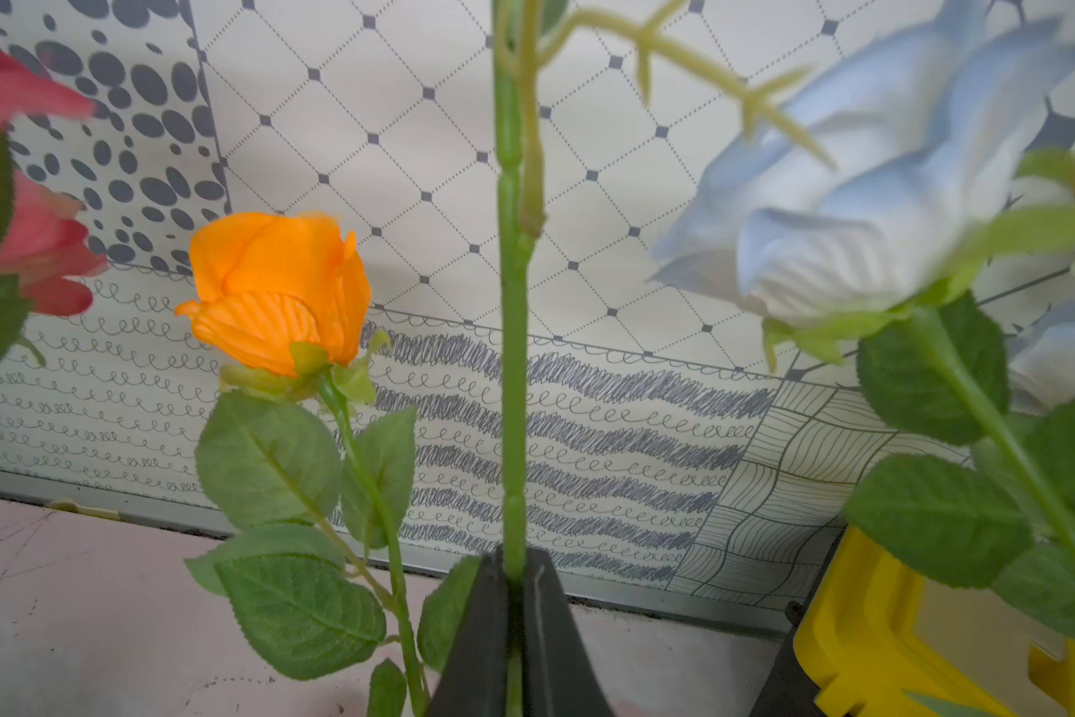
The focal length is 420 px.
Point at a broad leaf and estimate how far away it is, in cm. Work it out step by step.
Position in the image: (924, 505)
Edges: (907, 565), (978, 471)
Apparent span = √((978 − 907)² + (565 − 471)²) = 118 px
Physical span ≈ 3.5 cm
Depth = focal length × physical span / apparent span = 420 × 3.5 / 118 = 12.5 cm
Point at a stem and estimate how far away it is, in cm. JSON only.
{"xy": [924, 329], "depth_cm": 9.5}
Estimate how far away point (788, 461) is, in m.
0.35
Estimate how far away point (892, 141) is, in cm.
7.3
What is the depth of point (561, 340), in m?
0.32
